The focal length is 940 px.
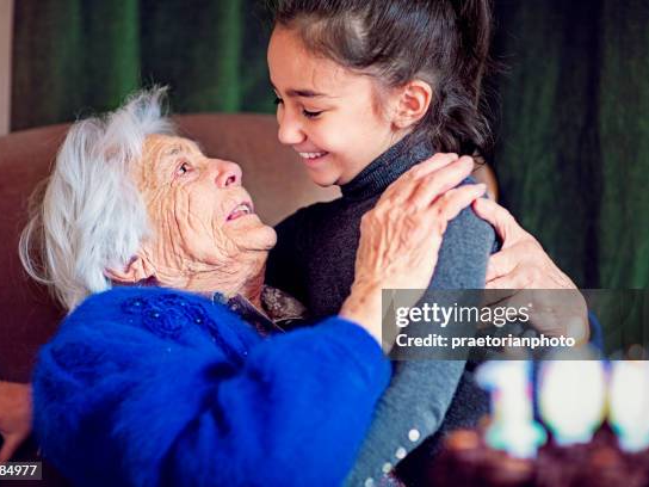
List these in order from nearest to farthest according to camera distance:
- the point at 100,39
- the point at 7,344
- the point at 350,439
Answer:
the point at 350,439, the point at 7,344, the point at 100,39

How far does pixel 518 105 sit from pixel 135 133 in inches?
32.5

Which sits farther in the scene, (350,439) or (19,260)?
(19,260)

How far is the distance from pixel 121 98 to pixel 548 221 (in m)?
0.94

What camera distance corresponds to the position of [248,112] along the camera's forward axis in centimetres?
203

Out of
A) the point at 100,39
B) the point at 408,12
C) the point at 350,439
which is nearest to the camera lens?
the point at 350,439

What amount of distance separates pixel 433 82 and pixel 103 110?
984mm

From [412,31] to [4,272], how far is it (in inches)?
31.7

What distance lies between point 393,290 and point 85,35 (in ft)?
3.92

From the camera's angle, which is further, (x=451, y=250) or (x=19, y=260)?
(x=19, y=260)

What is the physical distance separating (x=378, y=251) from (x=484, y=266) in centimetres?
14

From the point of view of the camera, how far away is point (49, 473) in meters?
1.48

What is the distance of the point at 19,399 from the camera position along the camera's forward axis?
1510 mm

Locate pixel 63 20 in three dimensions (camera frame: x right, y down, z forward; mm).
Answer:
(-558, -477, 2015)

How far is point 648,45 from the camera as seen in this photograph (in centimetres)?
180

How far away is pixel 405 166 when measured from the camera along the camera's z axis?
131 centimetres

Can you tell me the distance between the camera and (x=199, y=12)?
202 cm

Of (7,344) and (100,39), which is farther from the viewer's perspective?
(100,39)

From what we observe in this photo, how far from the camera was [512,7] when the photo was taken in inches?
74.5

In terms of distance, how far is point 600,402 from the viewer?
1153mm

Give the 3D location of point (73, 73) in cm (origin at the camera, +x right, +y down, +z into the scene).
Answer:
(-55, -37, 204)

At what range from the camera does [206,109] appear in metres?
2.04

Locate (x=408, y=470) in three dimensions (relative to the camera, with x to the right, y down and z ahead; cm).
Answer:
(11, 30, 126)
